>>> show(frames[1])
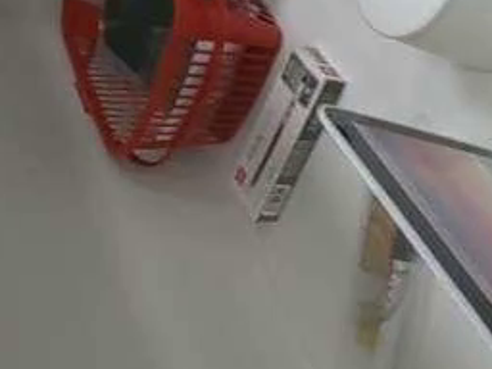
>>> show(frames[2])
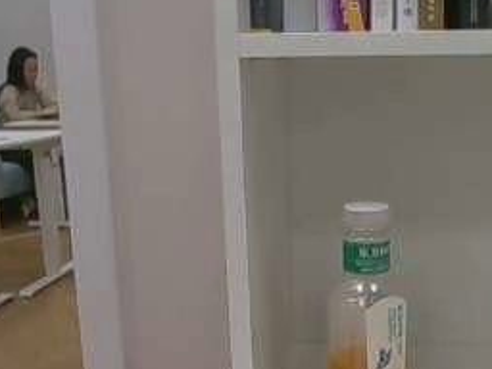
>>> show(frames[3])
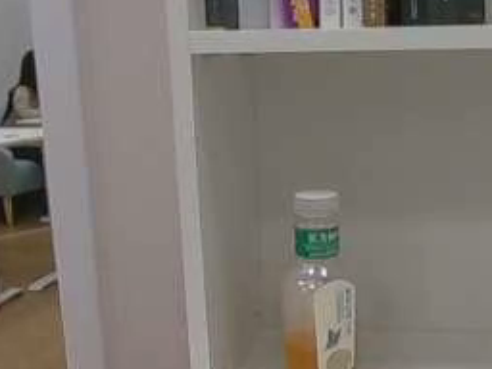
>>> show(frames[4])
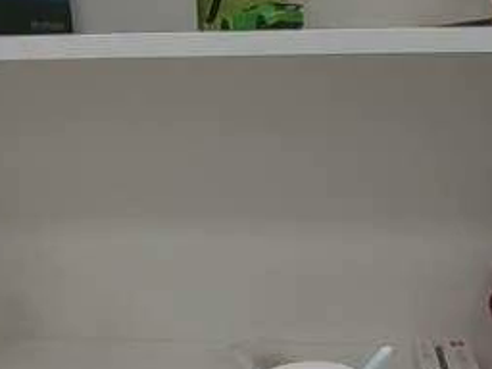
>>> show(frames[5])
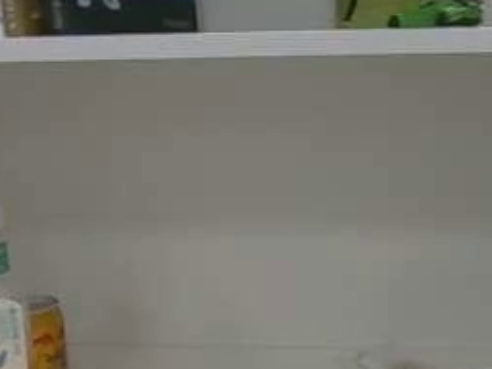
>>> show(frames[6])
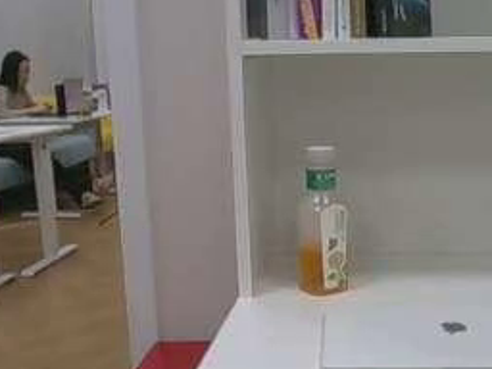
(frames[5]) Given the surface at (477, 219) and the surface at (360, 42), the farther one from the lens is the surface at (477, 219).
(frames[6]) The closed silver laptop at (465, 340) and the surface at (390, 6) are 450 millimetres apart.
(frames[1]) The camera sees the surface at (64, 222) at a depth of 632 millimetres.
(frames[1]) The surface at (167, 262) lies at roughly 642 millimetres from the camera.
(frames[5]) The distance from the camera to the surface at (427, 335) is 831 millimetres.
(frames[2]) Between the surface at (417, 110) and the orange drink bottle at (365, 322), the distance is 285 millimetres.
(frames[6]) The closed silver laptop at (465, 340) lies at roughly 822 millimetres from the camera.
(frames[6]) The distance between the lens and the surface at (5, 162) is 5415 millimetres.
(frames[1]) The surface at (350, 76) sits 601 millimetres from the camera.
